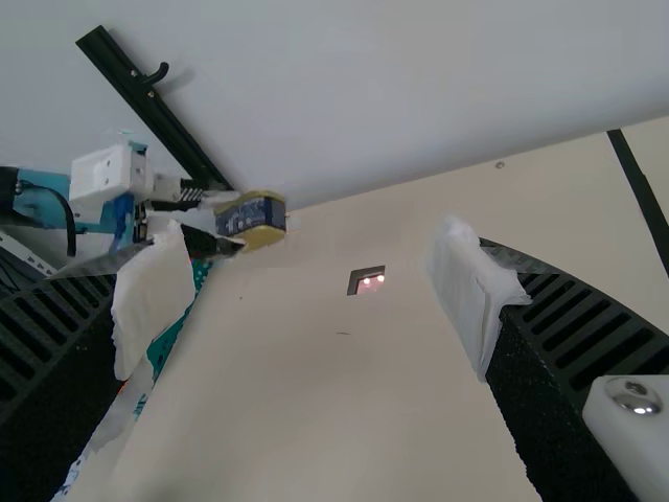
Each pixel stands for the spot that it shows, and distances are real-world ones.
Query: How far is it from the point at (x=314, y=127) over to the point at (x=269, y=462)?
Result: 57.7 cm
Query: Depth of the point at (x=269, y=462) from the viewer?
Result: 53.3 cm
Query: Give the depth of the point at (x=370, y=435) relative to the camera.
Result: 49.5 cm
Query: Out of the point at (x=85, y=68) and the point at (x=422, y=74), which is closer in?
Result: The point at (x=422, y=74)
